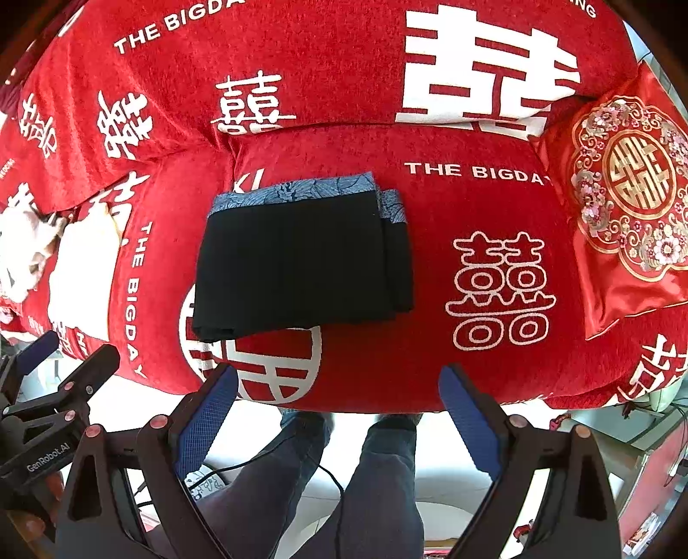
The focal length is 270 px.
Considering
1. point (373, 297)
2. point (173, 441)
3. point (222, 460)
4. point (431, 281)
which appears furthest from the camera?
point (222, 460)

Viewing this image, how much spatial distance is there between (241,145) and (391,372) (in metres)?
0.535

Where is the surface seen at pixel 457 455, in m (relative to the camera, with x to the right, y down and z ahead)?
(0.415, 0.572, 0.731)

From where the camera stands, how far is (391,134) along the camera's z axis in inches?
16.40

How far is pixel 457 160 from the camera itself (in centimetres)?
38.6

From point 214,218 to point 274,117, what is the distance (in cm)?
23.1

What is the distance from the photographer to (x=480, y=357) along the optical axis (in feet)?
1.081

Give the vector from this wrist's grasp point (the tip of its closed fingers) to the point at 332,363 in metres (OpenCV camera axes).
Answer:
(-0.010, 0.063, 0.231)

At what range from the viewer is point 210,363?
0.416 meters

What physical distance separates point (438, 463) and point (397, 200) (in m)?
0.872

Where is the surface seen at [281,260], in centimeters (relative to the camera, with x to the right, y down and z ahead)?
(-6.9, -3.7, 31.1)

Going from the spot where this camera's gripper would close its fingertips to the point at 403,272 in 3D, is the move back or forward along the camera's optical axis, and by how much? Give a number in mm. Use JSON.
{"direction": "forward", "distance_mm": 184}

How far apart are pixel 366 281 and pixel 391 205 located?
118 mm

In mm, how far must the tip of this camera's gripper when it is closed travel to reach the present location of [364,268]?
176

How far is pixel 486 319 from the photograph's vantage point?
1.084 ft

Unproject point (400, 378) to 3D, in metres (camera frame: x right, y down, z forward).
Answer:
(0.085, 0.120, 0.348)

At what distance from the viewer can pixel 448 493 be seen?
716 mm

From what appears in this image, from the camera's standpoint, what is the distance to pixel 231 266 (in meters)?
0.321

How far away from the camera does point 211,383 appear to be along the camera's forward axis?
97 millimetres

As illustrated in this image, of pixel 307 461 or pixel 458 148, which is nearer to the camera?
pixel 458 148

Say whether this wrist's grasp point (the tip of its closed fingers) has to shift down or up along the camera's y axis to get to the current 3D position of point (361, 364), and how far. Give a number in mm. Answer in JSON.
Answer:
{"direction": "down", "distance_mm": 62}

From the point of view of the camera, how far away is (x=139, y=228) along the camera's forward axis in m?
0.456

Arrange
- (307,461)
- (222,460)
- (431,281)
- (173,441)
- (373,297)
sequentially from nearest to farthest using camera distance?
(173,441) → (373,297) → (431,281) → (307,461) → (222,460)

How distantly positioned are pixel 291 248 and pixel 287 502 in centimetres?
40.4

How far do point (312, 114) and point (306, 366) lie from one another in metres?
0.421

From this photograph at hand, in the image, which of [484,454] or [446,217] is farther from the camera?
[446,217]

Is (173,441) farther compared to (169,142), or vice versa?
(169,142)
